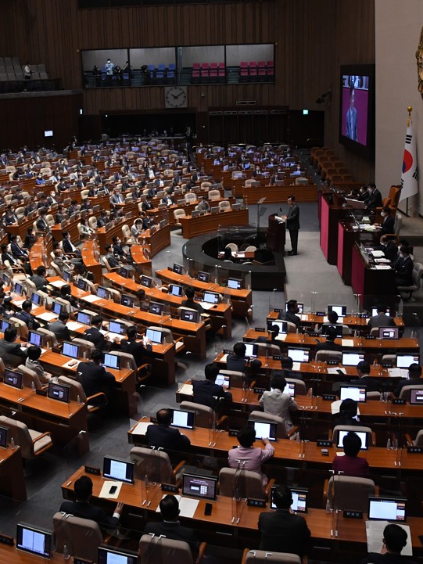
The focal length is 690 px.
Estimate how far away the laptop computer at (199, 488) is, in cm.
683.6
